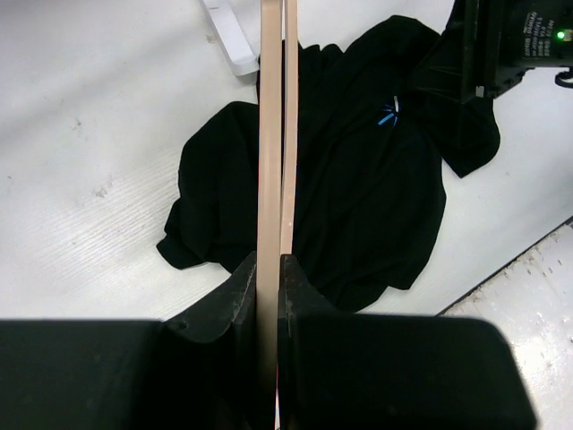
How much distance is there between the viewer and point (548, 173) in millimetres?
464

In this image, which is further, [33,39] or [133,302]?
[33,39]

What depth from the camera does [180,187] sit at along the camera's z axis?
35.7cm

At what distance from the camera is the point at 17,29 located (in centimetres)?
41.9

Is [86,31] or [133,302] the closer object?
[133,302]

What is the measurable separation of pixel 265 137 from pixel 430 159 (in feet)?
1.117

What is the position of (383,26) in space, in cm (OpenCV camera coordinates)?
(10.1, -19.4, 34.7)

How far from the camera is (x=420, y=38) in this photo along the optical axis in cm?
34.3

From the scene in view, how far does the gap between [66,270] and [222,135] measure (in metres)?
0.229

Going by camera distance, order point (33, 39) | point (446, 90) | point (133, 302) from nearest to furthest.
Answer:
point (446, 90), point (133, 302), point (33, 39)

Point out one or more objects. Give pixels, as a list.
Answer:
- hanger [271,134]

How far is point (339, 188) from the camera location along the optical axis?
1.213 ft

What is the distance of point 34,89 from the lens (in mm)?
409

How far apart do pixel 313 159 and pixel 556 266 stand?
348 millimetres

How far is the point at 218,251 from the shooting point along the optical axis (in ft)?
1.200

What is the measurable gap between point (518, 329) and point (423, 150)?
0.249 meters

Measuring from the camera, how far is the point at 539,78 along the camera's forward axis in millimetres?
487

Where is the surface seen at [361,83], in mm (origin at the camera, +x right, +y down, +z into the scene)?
(83, -145, 370)
